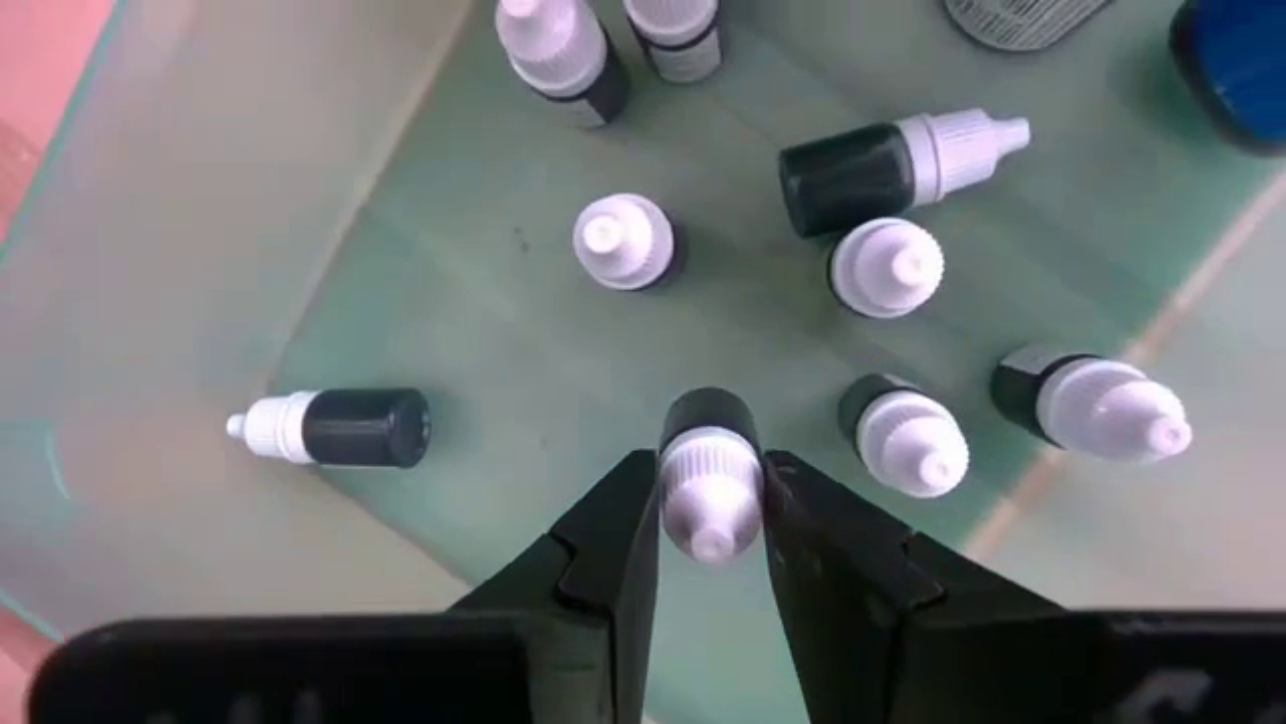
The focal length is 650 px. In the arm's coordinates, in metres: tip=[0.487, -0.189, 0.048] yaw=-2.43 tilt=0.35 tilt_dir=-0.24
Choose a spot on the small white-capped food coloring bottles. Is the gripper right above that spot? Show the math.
Small white-capped food coloring bottles: pixel (708, 483)
Where the gripper would land: (717, 474)
Offset right in the picture ≈ 0.001 m
Offset up in the picture ≈ 0.001 m
Picture right, in the arm's axes = (cos(yaw), sin(yaw)) = (cos(-2.43), sin(-2.43)) = (-0.757, -0.653)
Picture up, in the arm's axes = (-sin(yaw), cos(yaw)) = (0.653, -0.757)
Move = offset right * picture right + offset up * picture up = 0.001 * (-0.757, -0.653) + 0.001 * (0.653, -0.757) = (0.000, -0.001) m
Goal = tip + move = (0.487, -0.189) + (0.000, -0.001) = (0.487, -0.190) m
Distance to move = sqrt(0.000^2 + (-0.001)^2) = 0.001 m
Lined up (within 0.02 m)? 0.001 < 0.02, so yes
